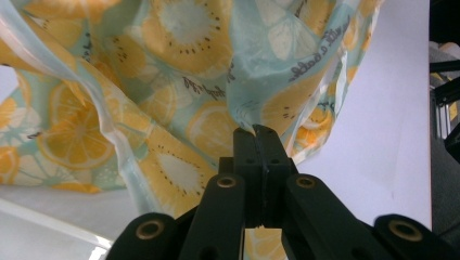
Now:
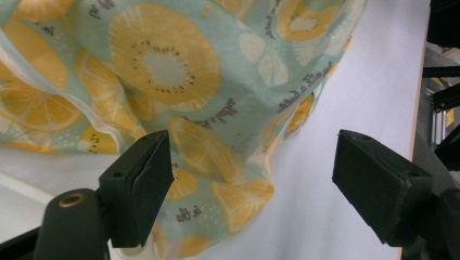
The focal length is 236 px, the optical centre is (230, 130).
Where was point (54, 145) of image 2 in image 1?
[96, 182]
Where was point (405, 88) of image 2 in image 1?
[416, 93]
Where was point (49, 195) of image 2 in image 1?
[94, 231]
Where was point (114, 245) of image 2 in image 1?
on the gripper
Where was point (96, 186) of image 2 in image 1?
[136, 218]
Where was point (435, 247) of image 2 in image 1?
on the gripper
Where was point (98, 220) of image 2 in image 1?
on the gripper
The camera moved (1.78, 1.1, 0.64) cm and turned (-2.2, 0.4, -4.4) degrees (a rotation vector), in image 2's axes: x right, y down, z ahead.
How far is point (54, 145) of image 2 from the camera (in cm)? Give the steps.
In image 1: (96, 182)
Lens distortion: small
Corrected for the turn = (96, 182) rotated by (2.2, -0.4, 4.4) degrees = (91, 162)
Parallax in x = 91 - 54 = 37 px
Pixels from centre = 91 - 230 = -139 px
Depth = (focal length * move right - pixels from centre * move ahead) / parallax = (236 * 1.78 - (-139) * 0.64) / 37 = (420.08 - (-88.96)) / 37 = 509.04 / 37 = 13.8 cm
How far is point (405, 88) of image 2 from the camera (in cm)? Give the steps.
In image 1: (416, 93)
Lens distortion: small
Corrected for the turn = (416, 93) rotated by (2.2, -0.4, 4.4) degrees = (417, 98)
Parallax in x = 417 - 405 = 12 px
Pixels from centre = 417 - 230 = 187 px
Depth = (focal length * move right - pixels from centre * move ahead) / parallax = (236 * 1.78 - 187 * 0.64) / 12 = (420.08 - 119.68) / 12 = 300.4 / 12 = 25.0 cm
